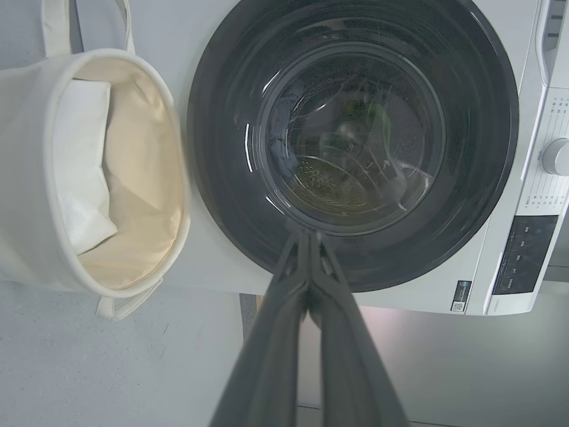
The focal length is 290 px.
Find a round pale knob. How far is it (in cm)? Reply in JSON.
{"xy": [560, 156], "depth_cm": 43.2}
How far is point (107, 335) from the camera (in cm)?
63.5
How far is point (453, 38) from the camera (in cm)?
37.3
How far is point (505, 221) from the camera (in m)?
0.487
